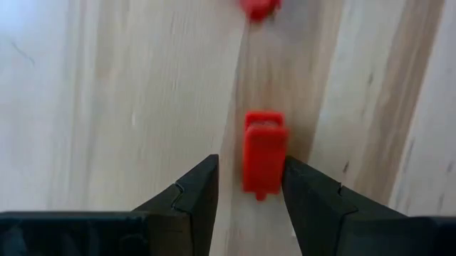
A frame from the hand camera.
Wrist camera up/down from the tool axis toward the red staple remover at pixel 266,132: up
